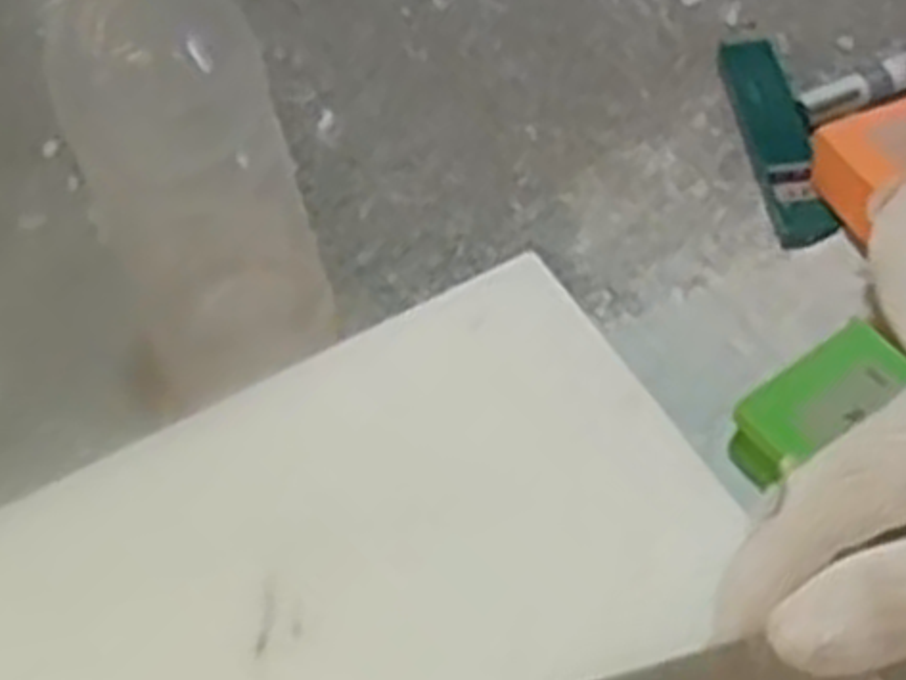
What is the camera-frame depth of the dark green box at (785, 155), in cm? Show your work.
Edges: (743, 40), (812, 245)
Physical size across the line of sight ~ 8.9 cm
Size in pixels = sqrt((812 - 743)**2 + (245 - 40)**2) = 216 px
Focal length ~ 1480 px
Depth = focal length * physical size / size in pixels = 1480 * 8.9 / 216 = 61.0 cm
